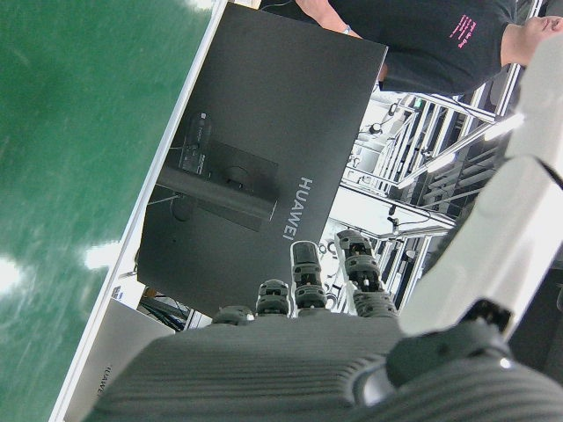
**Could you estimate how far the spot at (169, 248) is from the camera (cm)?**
74.4 cm

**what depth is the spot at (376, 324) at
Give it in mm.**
110 mm

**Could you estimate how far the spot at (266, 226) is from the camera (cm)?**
67.2 cm

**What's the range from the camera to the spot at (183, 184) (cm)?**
59.7 cm

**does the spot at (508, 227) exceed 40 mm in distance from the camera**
Yes

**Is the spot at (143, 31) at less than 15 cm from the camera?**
No

